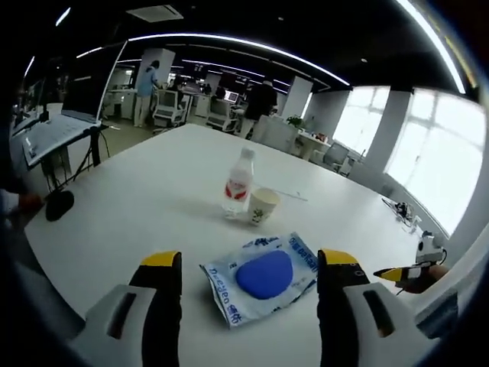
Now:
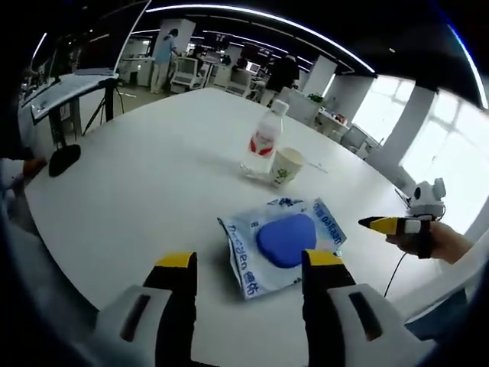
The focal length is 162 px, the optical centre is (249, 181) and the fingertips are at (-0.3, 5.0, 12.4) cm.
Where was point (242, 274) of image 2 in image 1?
[226, 307]
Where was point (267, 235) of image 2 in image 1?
[245, 274]
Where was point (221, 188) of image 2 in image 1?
[203, 233]
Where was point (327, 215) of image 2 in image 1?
[303, 247]
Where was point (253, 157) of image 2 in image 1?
[229, 201]
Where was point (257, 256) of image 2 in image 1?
[238, 292]
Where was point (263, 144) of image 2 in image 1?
[237, 190]
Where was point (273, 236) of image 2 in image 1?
[251, 274]
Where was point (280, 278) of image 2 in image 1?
[261, 308]
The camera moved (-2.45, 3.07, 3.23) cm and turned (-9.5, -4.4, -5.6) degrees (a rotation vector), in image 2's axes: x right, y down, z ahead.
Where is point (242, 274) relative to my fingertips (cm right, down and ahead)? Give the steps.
In image 1: (226, 307)
Lens distortion: too large to triangulate
Depth by eye ≈ 15.5 cm
Right of the camera ≈ -0.7 cm
Down from the camera ≈ 10.1 cm
Offset = (right, down, depth) − fingertips = (-0.7, 10.1, 15.5) − (-0.3, 5.0, 12.4) = (-0.4, 5.1, 3.1) cm
Between the fingers? no
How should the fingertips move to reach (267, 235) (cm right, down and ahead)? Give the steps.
In image 1: (245, 274)
Lens distortion: too large to triangulate
Depth by eye ≈ 20.4 cm
Right of the camera ≈ 2.3 cm
Down from the camera ≈ 7.1 cm
Offset = (right, down, depth) − fingertips = (2.3, 7.1, 20.4) − (-0.3, 5.0, 12.4) = (2.6, 2.1, 8.0) cm
Between the fingers? no
